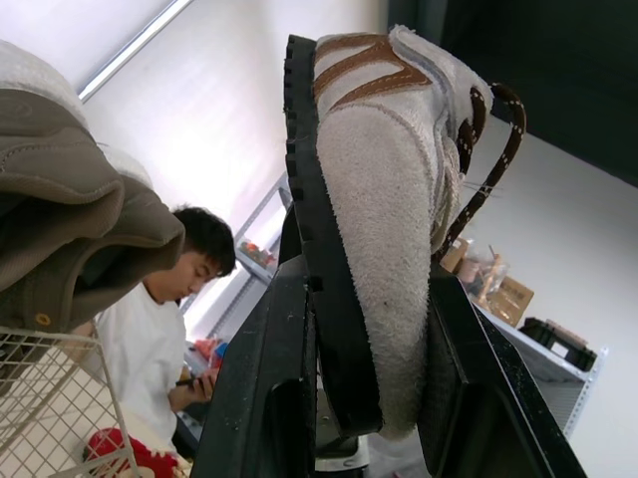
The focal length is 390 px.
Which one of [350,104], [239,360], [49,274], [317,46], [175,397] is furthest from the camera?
[175,397]

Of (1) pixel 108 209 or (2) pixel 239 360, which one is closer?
(2) pixel 239 360

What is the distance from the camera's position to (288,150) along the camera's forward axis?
0.107m

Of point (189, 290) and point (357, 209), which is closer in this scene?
point (357, 209)

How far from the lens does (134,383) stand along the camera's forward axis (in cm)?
89.7

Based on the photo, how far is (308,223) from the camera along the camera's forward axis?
3.23 inches

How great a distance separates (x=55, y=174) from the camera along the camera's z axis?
170 millimetres

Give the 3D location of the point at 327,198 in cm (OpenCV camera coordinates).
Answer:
(0.2, -0.8, 8.6)

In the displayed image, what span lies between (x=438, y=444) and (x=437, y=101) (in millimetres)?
80

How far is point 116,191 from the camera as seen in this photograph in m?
0.196

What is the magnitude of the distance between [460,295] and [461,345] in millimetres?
12

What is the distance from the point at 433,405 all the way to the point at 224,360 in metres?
0.036

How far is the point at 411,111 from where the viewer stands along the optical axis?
87 mm

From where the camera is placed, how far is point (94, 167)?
182 mm

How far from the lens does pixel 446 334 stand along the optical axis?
64 mm

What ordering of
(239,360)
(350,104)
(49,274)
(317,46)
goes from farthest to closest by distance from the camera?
(49,274)
(317,46)
(350,104)
(239,360)

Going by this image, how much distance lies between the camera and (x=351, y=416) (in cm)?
7.1

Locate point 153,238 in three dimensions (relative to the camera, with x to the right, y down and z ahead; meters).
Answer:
(-0.107, 0.001, 0.249)

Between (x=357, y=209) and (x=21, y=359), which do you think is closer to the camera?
(x=357, y=209)

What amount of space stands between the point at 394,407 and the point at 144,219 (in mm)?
222

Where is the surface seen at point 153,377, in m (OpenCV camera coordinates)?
(-0.413, 0.347, 0.960)

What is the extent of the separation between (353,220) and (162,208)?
219mm

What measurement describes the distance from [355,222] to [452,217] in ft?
0.142
